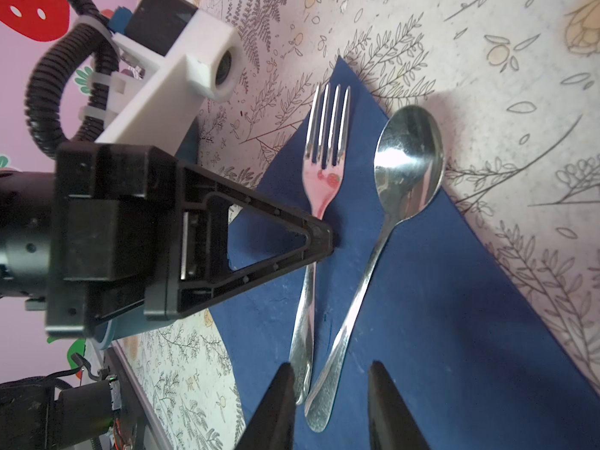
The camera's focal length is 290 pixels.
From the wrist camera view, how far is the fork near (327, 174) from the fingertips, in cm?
Roughly 10.2 cm
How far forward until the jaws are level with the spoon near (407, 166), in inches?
Roughly 2.3 in
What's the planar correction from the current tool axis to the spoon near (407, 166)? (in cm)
Right: 3.4 cm and up: 5.0 cm
